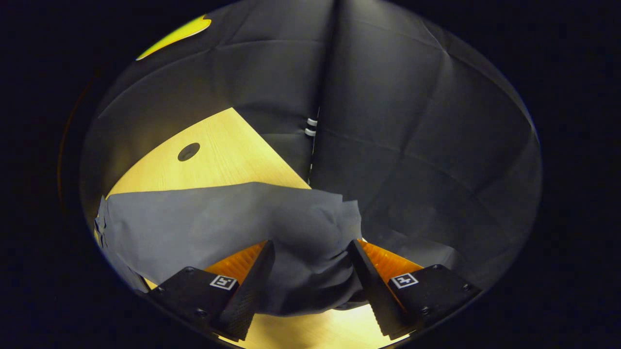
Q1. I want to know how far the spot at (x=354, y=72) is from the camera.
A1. 250 millimetres

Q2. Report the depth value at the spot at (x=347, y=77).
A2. 266 millimetres

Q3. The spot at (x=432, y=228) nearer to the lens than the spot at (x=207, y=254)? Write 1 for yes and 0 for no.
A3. 0

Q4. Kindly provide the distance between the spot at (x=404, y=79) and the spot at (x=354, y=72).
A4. 109 millimetres

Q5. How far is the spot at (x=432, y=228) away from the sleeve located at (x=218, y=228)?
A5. 642 millimetres

